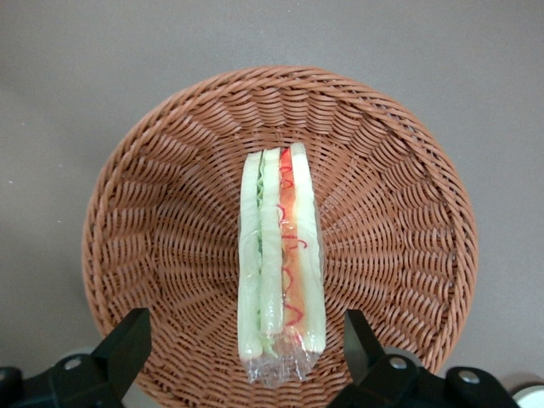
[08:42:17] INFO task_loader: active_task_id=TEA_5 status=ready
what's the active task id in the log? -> the active task id is TEA_5.
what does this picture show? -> a wrapped sandwich lying in a round woven basket, with two dark gripper fingers at the bottom of the view.
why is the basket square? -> it isn't square, the basket is round.
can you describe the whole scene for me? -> a round, reddish-brown wicker basket sits on a plain grey surface, seen from above. inside it is a sandwich in clear wrapping, with white bread and red and green filling. black gripper fingers reach in from the bottom corners.
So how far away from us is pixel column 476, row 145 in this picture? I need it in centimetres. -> About 28.4 centimetres
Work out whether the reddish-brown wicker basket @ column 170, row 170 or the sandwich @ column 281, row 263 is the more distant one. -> The reddish-brown wicker basket
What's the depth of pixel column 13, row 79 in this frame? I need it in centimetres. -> About 27.7 centimetres
